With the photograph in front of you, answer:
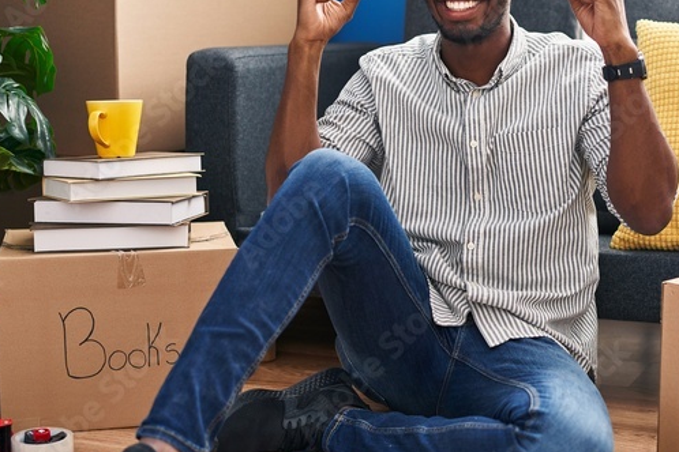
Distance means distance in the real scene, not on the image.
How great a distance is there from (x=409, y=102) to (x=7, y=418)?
85 centimetres

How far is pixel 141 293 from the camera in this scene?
6.77 ft

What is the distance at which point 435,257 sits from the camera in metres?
1.78

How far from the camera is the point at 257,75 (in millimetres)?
2411

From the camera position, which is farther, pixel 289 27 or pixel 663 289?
pixel 289 27

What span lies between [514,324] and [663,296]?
0.73ft

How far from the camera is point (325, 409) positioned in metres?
1.89

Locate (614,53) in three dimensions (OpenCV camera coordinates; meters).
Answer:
(0.38, -0.24, 1.62)

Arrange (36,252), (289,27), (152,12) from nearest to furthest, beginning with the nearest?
(36,252) < (152,12) < (289,27)

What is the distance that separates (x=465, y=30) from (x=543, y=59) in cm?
13

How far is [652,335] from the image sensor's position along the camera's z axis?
2184 mm

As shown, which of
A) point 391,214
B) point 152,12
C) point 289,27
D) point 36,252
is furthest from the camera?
point 289,27

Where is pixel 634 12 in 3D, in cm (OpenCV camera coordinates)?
(60, -43, 233)

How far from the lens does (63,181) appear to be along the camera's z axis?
2.10 m

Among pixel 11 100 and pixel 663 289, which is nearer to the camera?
pixel 663 289

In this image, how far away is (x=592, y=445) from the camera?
1584 mm

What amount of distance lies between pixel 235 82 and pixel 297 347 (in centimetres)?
61

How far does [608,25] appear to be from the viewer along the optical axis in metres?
1.62

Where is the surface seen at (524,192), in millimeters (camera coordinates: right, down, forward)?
(281, -51, 1780)

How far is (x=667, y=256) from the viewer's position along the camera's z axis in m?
2.07

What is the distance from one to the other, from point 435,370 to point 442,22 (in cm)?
53

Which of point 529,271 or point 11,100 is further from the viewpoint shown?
point 11,100

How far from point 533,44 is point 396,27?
1387 millimetres
